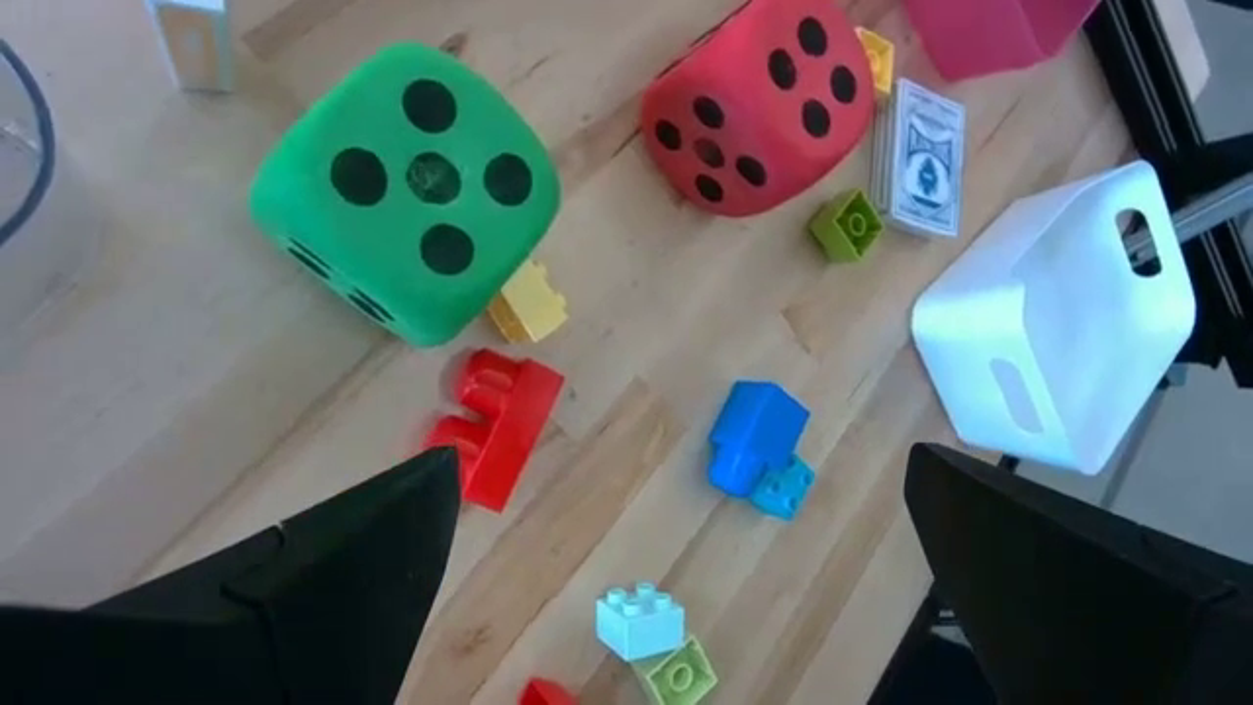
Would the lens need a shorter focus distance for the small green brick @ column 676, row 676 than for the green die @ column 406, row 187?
no
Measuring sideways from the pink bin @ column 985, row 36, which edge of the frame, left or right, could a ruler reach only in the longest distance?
left
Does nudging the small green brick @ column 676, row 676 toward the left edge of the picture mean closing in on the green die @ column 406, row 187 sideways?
yes
